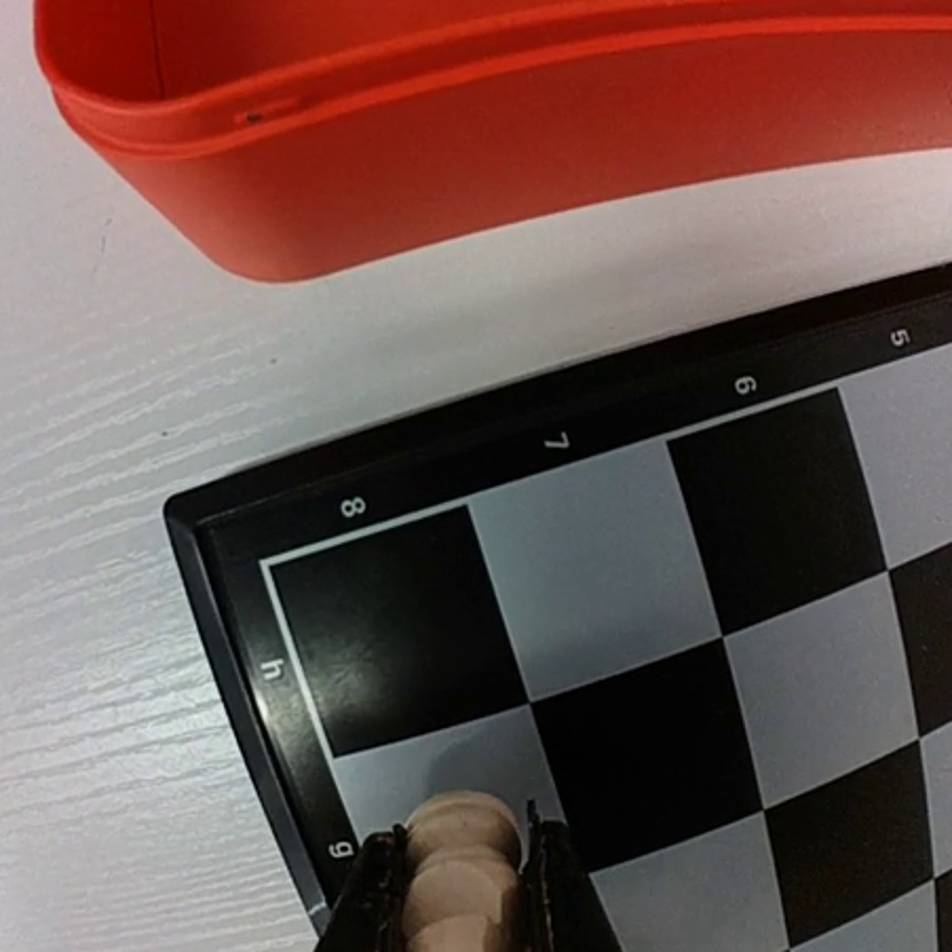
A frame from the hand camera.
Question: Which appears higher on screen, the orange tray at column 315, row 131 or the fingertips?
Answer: the orange tray at column 315, row 131

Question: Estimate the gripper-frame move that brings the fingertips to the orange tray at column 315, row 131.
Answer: 16 mm to the left; 92 mm up; 26 mm forward

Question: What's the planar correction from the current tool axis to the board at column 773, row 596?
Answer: 49 mm to the right; 26 mm up

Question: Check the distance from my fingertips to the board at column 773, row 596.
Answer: 62 mm

